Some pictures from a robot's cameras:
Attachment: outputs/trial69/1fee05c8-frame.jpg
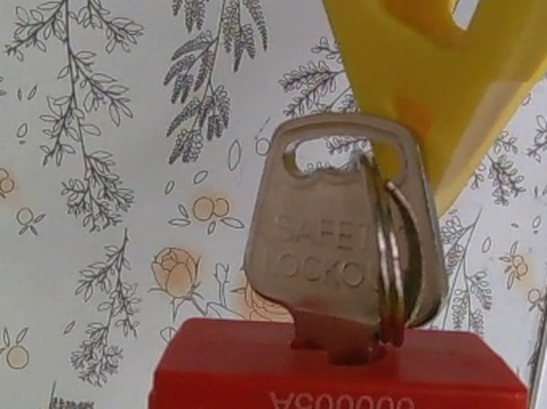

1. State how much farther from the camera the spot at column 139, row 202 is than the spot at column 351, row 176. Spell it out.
Seventeen centimetres
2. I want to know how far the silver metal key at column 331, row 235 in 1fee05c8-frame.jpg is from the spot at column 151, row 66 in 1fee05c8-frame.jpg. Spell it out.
Eighteen centimetres
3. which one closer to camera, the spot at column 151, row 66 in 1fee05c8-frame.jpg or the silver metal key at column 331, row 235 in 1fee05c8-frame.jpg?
The silver metal key at column 331, row 235 in 1fee05c8-frame.jpg
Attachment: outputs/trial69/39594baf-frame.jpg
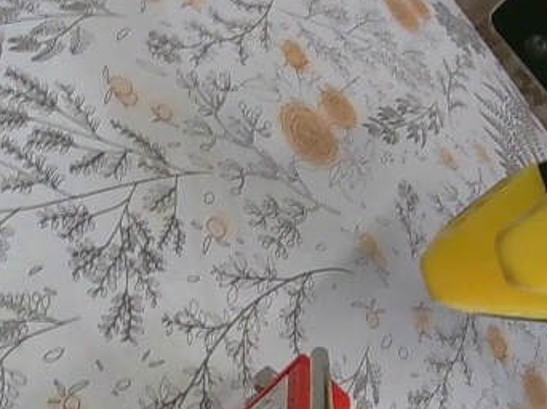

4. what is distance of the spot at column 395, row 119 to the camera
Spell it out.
Forty centimetres
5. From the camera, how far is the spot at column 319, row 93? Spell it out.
Thirty-six centimetres
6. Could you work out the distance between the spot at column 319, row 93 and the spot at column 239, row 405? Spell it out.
Nineteen centimetres
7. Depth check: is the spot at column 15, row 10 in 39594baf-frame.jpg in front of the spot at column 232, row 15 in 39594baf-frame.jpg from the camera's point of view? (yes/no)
Yes
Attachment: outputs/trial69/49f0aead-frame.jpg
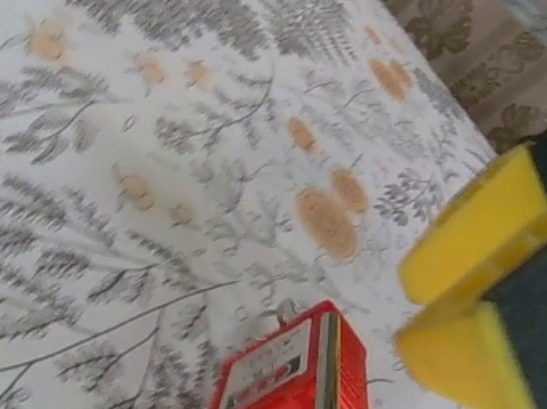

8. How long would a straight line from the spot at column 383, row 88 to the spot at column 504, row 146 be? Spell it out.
Twenty-four centimetres
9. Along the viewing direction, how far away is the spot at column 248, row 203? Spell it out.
Twenty-six centimetres
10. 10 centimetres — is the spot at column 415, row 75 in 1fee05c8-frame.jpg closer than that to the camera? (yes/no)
Yes
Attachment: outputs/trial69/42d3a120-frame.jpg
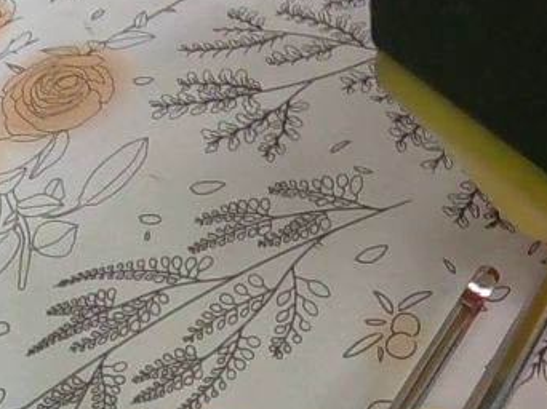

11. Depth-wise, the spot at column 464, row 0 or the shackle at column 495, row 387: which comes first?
The spot at column 464, row 0
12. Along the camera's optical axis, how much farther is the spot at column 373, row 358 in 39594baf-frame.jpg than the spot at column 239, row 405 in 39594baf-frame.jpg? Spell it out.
Six centimetres
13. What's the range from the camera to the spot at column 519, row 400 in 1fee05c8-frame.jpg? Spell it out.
Six centimetres
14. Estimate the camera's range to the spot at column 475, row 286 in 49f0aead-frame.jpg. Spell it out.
Fourteen centimetres
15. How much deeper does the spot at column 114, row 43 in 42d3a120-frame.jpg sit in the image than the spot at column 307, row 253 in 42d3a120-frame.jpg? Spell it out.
Four centimetres
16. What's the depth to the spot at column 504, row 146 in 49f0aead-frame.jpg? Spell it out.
Sixty-three centimetres
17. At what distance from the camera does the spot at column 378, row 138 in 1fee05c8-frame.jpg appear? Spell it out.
Seven centimetres
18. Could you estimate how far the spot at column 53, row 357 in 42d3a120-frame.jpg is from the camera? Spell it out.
Eleven centimetres
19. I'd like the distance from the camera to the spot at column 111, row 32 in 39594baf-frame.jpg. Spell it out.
Twenty-seven centimetres
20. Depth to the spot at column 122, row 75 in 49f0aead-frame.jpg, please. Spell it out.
Twenty-five centimetres
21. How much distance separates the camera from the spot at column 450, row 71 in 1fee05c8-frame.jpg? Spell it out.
Six centimetres
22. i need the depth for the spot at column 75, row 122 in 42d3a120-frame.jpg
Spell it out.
Fourteen centimetres
